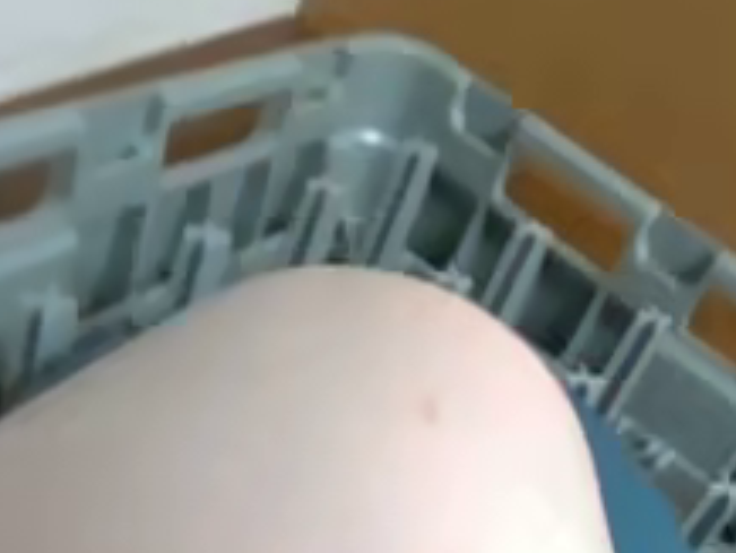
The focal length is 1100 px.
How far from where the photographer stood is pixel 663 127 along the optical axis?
0.576 m

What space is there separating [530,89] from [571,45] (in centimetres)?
3.7

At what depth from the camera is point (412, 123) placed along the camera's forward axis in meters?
0.479

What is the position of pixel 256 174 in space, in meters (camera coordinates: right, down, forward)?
(-0.040, -0.039, 0.445)

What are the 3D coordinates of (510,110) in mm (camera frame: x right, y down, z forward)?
(61, -69, 456)

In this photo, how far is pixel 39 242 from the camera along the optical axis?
0.370 meters

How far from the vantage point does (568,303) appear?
0.455m

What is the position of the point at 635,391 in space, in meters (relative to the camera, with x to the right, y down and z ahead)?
(0.111, 0.047, 0.440)

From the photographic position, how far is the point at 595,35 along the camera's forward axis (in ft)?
1.900

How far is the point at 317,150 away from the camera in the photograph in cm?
46.7

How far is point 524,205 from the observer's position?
0.468 m

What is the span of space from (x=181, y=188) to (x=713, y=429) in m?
0.222

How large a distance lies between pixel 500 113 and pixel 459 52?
18.3 centimetres

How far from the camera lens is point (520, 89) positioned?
61.6 centimetres

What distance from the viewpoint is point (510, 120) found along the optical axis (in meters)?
0.456
